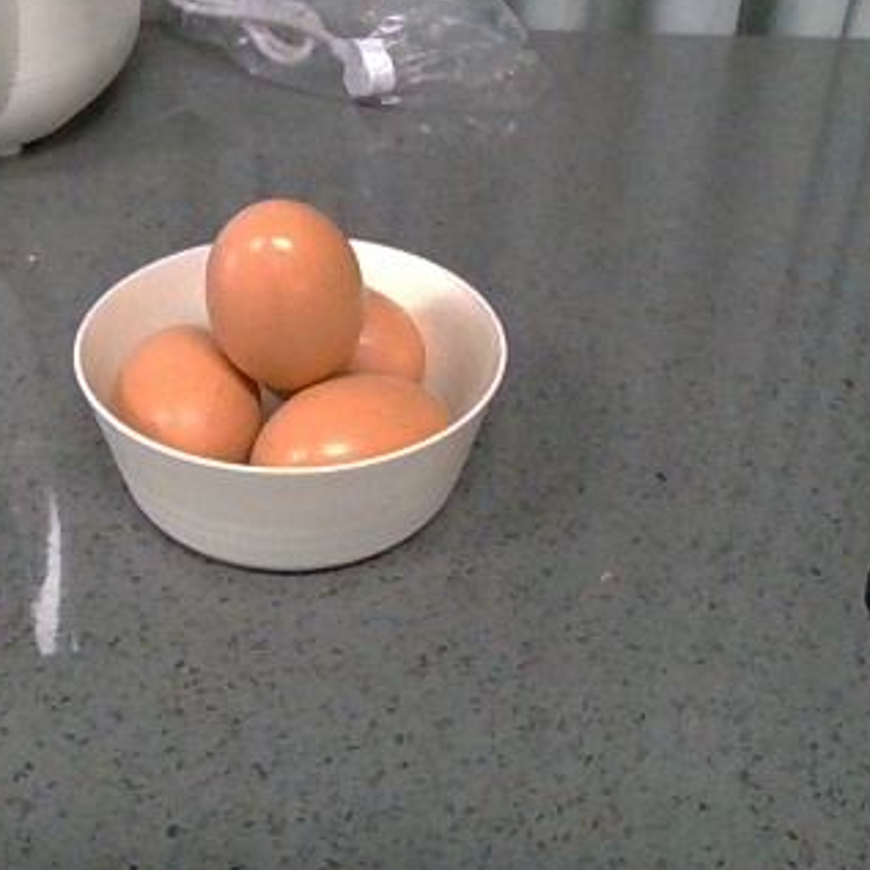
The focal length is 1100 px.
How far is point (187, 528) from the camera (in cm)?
28.5
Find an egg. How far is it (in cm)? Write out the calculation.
Pixel: (281, 270)
Edge pixels: (266, 202), (302, 385)
Apparent size = sqrt((302 - 266)**2 + (385 - 202)**2) = 187 px
Actual size ~ 5.0 cm
Distance from the camera = focal length * actual size / apparent size = 1100 * 5.0 / 187 = 29.4 cm
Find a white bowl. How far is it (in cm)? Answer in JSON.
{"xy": [251, 517], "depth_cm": 27.1}
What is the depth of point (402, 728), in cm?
24.9
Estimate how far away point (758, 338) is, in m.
0.394
